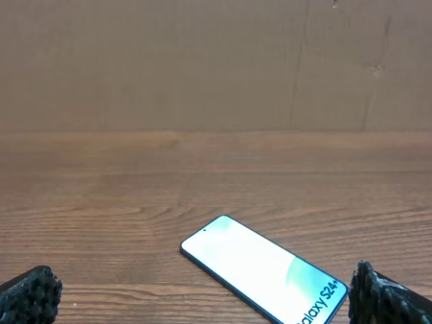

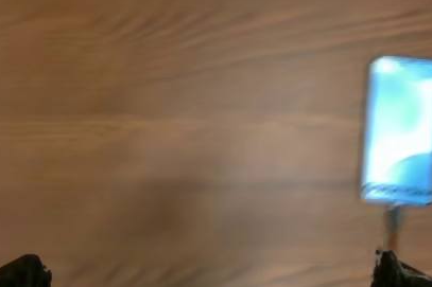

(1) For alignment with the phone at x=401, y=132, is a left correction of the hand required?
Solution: no
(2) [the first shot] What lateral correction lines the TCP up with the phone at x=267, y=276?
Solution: 5.7 cm to the right
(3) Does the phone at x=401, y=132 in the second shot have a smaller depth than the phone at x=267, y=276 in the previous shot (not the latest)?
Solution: no
